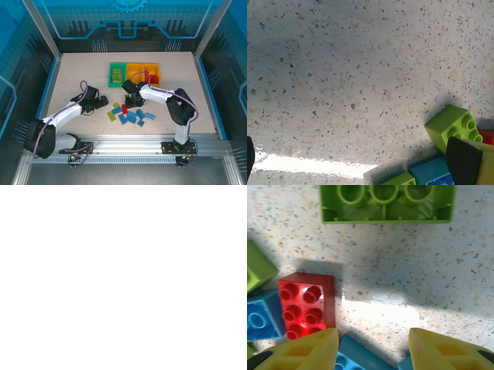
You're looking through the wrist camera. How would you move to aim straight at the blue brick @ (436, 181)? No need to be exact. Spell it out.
Right by sixty-six millimetres, then down by seventy millimetres.
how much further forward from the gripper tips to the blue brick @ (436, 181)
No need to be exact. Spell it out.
Thirty-three millimetres.
